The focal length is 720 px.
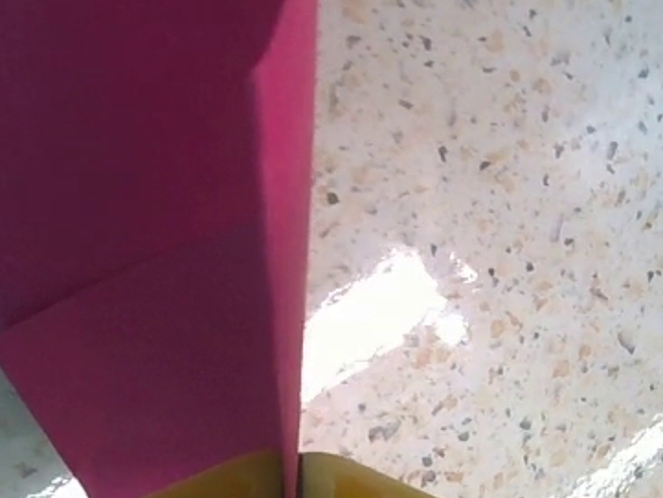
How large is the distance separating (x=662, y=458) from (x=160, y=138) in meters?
0.129

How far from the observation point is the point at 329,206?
11.9 centimetres

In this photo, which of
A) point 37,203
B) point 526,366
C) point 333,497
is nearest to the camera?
point 333,497

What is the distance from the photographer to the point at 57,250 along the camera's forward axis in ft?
0.338

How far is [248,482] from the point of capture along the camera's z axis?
0.262 feet

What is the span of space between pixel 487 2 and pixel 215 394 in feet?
0.266

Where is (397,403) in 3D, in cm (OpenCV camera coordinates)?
(1.2, 2.8, 13.2)

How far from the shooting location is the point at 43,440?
0.352 ft

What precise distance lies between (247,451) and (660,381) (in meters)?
0.092

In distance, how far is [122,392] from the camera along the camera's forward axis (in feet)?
0.364

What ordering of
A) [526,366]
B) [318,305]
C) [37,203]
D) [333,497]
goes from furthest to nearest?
[526,366] > [318,305] > [37,203] > [333,497]

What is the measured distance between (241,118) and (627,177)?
79 mm

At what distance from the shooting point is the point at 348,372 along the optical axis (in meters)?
0.127

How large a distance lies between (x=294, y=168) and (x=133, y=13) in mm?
34

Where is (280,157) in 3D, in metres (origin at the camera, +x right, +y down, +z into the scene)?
(-0.008, -0.015, 0.114)

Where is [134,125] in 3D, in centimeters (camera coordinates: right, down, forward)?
(-2.9, -1.8, 10.4)

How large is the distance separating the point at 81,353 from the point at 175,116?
0.039 metres

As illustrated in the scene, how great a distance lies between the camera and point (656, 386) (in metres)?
0.158

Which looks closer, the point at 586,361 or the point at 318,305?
the point at 318,305

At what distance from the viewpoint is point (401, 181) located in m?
0.124

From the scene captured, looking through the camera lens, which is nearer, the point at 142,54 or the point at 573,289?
the point at 142,54

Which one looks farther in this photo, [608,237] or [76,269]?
[608,237]

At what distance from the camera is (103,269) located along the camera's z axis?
0.349 ft
